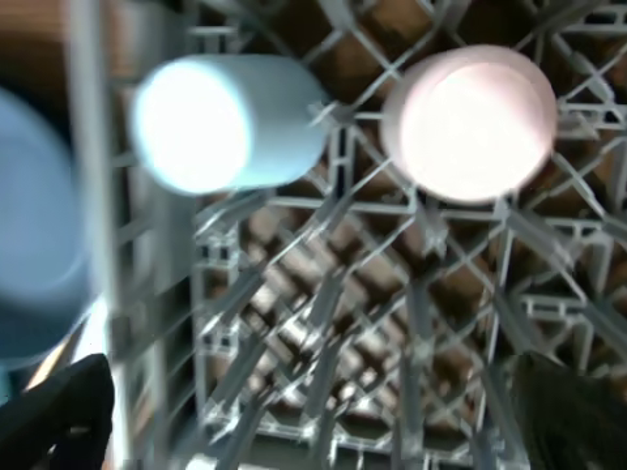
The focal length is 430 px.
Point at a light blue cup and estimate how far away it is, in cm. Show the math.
Location: (217, 124)
Edges: (223, 55), (233, 189)
Apparent size = sqrt((233 - 223)^2 + (189 - 55)^2) = 134 px
Real size ≈ 5.8 cm
Depth = focal length * real size / apparent size = 430 * 5.8 / 134 = 18.6 cm
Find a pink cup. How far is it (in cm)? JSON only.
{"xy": [466, 124], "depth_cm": 15.3}
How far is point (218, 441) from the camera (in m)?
0.329
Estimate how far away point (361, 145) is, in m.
0.262
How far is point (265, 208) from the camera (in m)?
0.280
